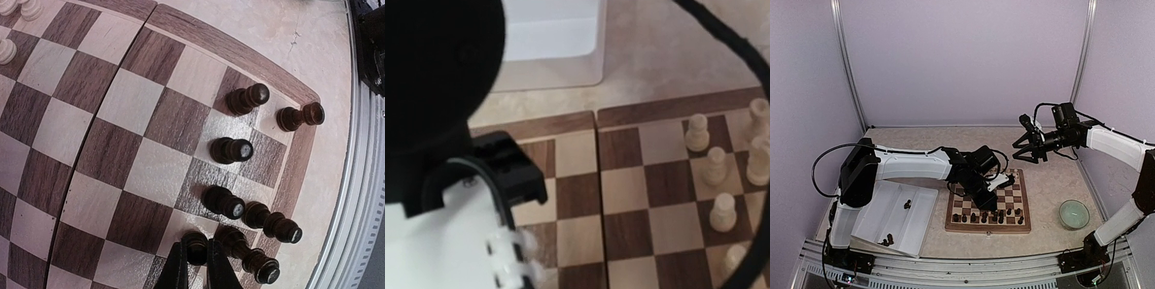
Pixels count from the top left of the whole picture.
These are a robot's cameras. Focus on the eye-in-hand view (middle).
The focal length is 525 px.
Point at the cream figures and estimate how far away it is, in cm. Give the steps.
Position in the image: (723, 213)
Endpoints: (710, 212), (736, 212)
Size in pixels = 736 − 710 = 26 px
Actual size ≈ 1.5 cm
Depth = focal length × actual size ÷ size in pixels = 525 × 1.5 ÷ 26 = 30.3 cm
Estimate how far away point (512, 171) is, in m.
0.218
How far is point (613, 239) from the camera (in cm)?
30.7
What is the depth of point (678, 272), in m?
0.292
